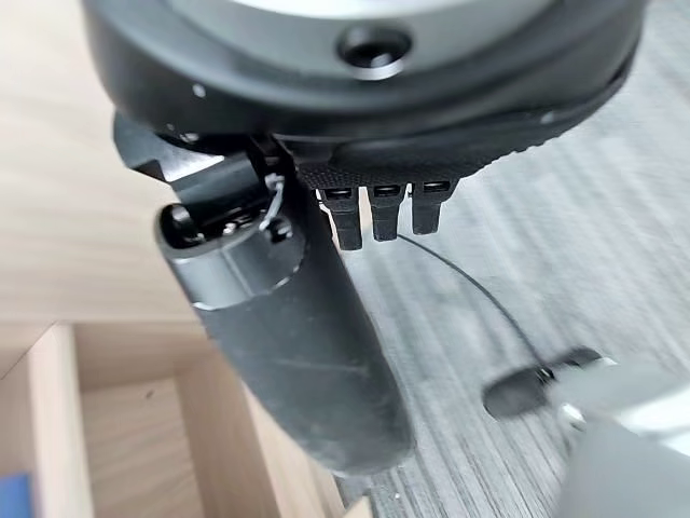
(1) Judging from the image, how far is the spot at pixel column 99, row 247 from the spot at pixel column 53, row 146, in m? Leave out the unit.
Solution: 0.135
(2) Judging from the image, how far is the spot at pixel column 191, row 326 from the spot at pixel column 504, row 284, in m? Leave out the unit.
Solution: 0.599
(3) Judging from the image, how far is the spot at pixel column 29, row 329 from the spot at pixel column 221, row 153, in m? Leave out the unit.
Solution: 0.543
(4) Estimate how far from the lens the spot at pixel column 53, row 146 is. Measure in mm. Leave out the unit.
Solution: 276
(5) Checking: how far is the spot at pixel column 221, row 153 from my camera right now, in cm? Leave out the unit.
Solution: 6.0
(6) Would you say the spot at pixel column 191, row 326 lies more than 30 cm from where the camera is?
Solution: yes
